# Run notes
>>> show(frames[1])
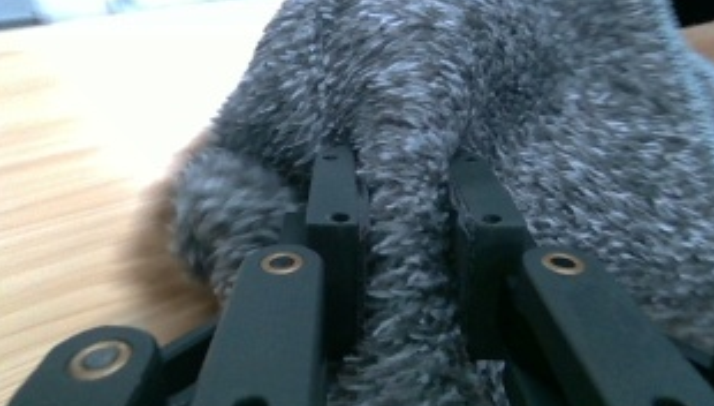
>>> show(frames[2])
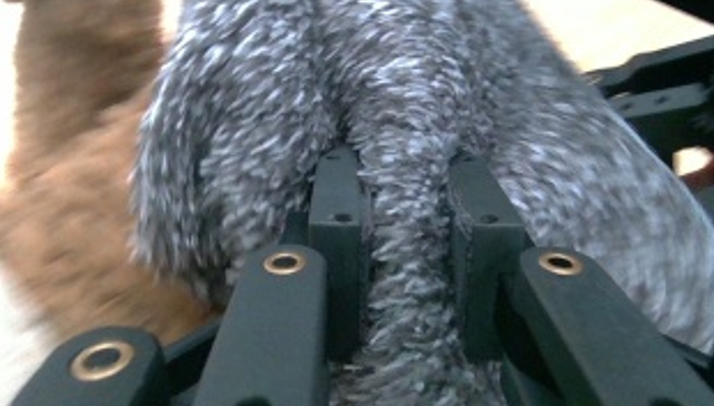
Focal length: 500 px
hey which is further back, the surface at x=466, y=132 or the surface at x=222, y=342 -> the surface at x=466, y=132
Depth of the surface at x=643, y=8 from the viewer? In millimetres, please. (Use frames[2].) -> 372 millimetres
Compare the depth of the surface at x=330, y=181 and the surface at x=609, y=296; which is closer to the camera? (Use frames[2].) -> the surface at x=609, y=296
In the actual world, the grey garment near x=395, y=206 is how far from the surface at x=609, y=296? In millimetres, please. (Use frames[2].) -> 40 millimetres
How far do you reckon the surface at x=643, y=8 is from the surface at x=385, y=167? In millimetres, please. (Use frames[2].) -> 374 millimetres
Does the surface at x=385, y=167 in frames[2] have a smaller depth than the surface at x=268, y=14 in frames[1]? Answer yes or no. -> yes
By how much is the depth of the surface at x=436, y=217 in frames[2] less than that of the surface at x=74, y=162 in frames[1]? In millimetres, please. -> 186 millimetres
